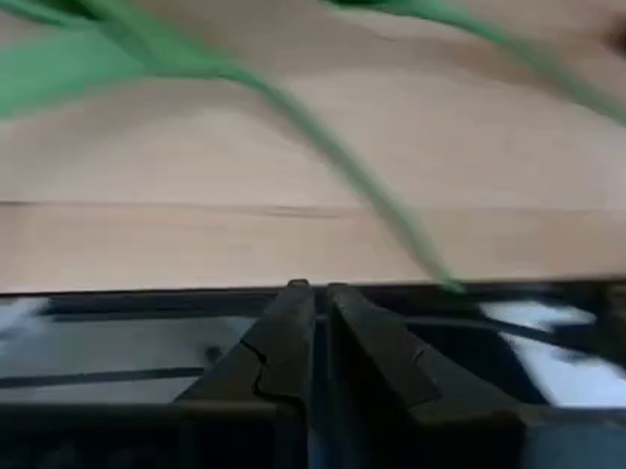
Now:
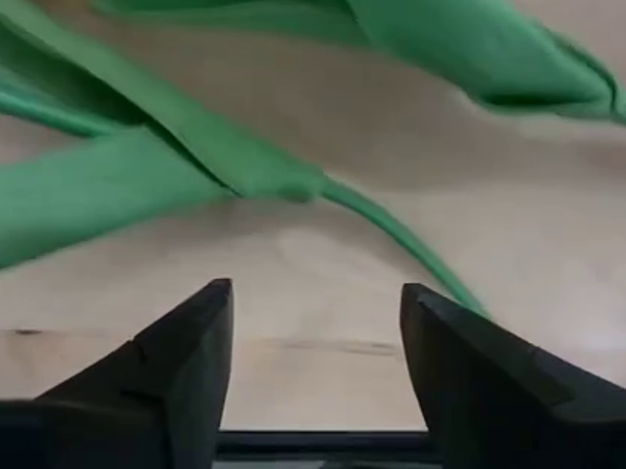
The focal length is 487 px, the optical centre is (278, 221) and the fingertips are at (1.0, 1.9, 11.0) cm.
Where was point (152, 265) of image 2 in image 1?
[100, 141]
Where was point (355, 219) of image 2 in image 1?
[261, 98]
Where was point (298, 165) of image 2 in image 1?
[210, 52]
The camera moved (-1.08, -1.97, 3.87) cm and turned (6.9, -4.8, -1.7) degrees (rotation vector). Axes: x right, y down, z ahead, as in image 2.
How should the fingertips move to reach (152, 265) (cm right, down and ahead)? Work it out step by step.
Same point in image 1: (100, 141)
Lens distortion: small
Without the rotation = (100, 141) rotated by (-6.9, 4.8, 1.7) degrees = (148, 197)
Shift in y = 197 - 265 = -68 px
Pixels from centre = 197 - 221 = -24 px
Depth = (focal length * move down - pixels from centre * move ahead) / shift = (487 * (-1.97) - (-24) * 3.87) / (-68) = (-959.39 - (-92.88)) / (-68) = -866.51 / (-68) = 12.7 cm
Right of the camera = (x - centre x) * depth / focal length = (152 - 278) * 12.7 / 487 = -3.3 cm
Down from the camera = (y - centre y) * depth / focal length = (265 - 221) * 12.7 / 487 = 1.1 cm
From the fingertips = (right, down, depth) - fingertips = (-3.3, 1.1, 12.7) - (1.0, 1.9, 11.0) = (-4.3, -0.8, 1.7) cm
Between the fingers? no
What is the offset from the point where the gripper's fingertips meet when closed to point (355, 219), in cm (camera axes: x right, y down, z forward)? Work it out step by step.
Same point in image 1: (261, 98)
Lens distortion: small
Without the rotation = (261, 98) rotated by (-6.9, 4.8, 1.7) degrees = (305, 159)
Shift in y = 159 - 219 = -60 px
Pixels from centre = 159 - 221 = -62 px
Depth = (focal length * move down - pixels from centre * move ahead) / shift = (487 * (-1.97) - (-62) * 3.87) / (-60) = (-959.39 - (-239.94)) / (-60) = -719.45 / (-60) = 12.0 cm
Right of the camera = (x - centre x) * depth / focal length = (355 - 278) * 12.0 / 487 = 1.9 cm
Down from the camera = (y - centre y) * depth / focal length = (219 - 221) * 12.0 / 487 = 0.0 cm
From the fingertips = (right, down, depth) - fingertips = (1.9, 0.0, 12.0) - (1.0, 1.9, 11.0) = (0.9, -1.9, 1.0) cm
Between the fingers? no
